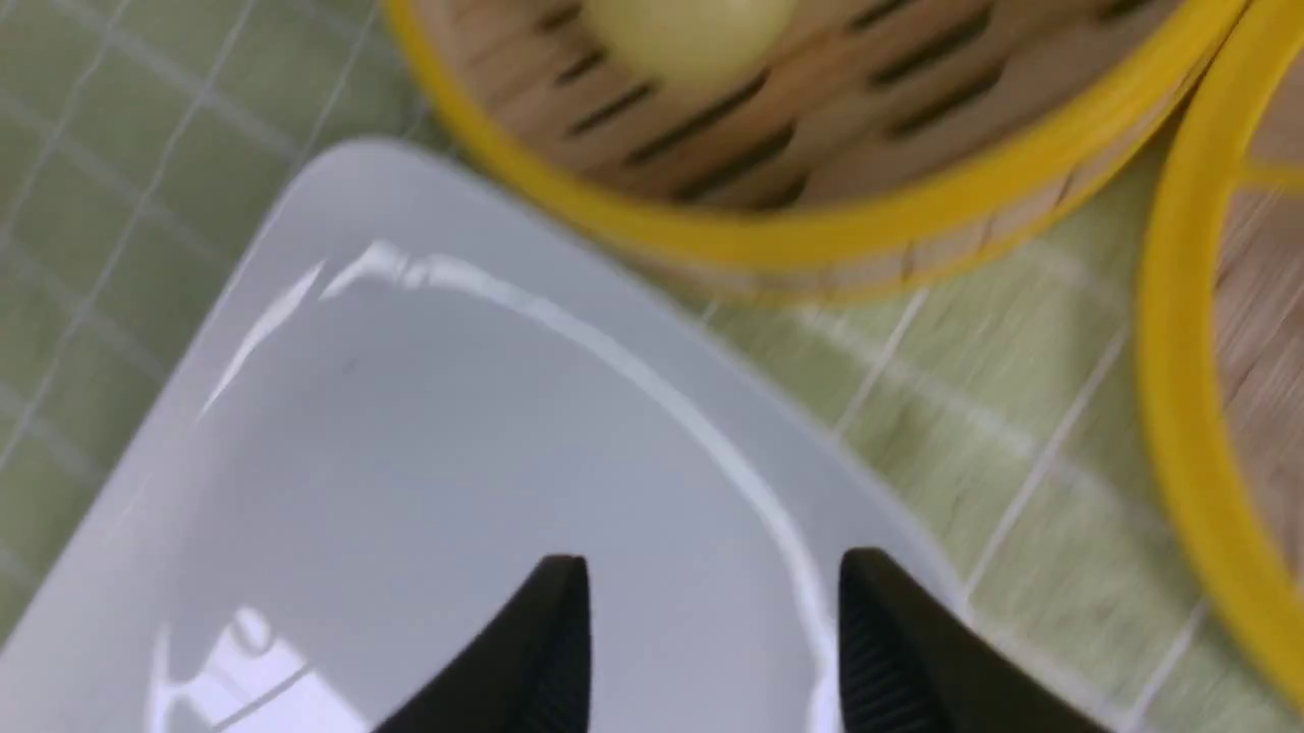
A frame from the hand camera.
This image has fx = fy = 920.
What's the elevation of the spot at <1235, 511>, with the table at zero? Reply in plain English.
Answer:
Its height is 1.6 cm.
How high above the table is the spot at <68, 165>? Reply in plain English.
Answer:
Its height is 0.0 cm.
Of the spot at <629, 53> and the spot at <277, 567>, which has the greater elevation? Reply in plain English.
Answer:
The spot at <629, 53> is higher.
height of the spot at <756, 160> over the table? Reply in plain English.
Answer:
Its height is 3.1 cm.
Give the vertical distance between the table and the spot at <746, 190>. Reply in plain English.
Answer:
It's 3.3 cm up.
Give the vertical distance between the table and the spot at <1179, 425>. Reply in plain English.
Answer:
Its height is 1.6 cm.
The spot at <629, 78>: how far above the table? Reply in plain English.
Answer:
It's 3.3 cm up.
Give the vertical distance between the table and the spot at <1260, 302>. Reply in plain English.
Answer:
It's 2.4 cm up.
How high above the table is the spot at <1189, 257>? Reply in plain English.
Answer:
It's 2.0 cm up.
